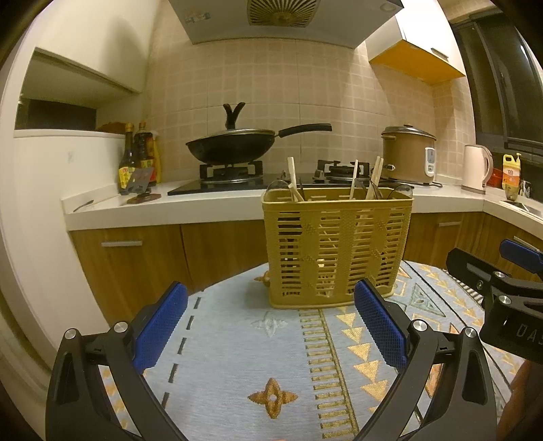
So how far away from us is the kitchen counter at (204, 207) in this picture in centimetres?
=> 41.5 centimetres, roughly.
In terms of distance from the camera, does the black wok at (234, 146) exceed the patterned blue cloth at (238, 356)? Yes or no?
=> Yes.
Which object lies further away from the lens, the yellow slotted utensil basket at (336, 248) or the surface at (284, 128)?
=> Farther: the surface at (284, 128)
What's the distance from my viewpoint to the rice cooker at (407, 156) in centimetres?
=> About 69.2 centimetres from the camera.
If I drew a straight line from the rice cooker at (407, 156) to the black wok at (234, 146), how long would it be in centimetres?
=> 67.9 centimetres
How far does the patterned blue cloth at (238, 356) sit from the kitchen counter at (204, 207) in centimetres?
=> Just about 30.4 centimetres.
